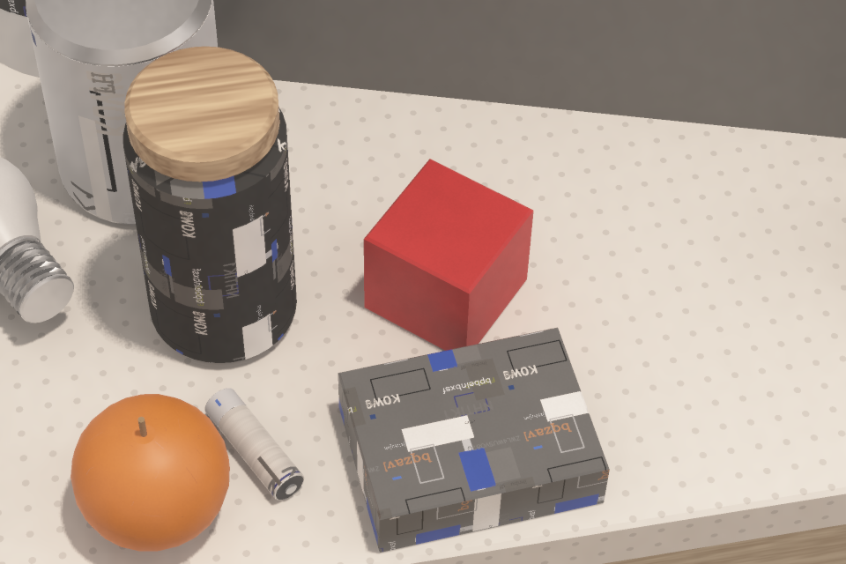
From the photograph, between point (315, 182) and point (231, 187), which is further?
point (315, 182)

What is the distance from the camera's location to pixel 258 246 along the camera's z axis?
77.3 cm

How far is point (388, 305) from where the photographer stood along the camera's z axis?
2.744ft

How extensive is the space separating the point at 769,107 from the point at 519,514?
0.23m

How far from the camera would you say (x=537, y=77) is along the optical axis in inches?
35.47

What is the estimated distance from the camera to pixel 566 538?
31.08 inches

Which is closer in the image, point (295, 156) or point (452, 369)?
point (452, 369)

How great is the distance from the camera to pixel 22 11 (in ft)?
2.91

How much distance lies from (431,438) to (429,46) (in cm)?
19.9

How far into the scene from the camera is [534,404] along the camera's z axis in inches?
31.15

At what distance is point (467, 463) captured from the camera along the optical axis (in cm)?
77.5

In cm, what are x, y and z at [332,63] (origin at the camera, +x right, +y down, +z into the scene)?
(-4.1, -9.8, 91.0)

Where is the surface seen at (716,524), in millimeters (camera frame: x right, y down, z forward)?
(117, 96, 804)

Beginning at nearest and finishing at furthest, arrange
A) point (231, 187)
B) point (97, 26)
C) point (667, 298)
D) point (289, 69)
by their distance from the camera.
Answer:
point (231, 187), point (97, 26), point (667, 298), point (289, 69)

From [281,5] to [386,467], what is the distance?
0.23 metres

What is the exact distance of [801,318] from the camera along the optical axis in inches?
33.48

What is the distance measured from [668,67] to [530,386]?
0.572 feet

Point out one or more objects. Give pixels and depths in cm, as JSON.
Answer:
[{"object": "jar", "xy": [211, 203], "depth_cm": 74.1}, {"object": "battery", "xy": [254, 444], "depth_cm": 79.4}]
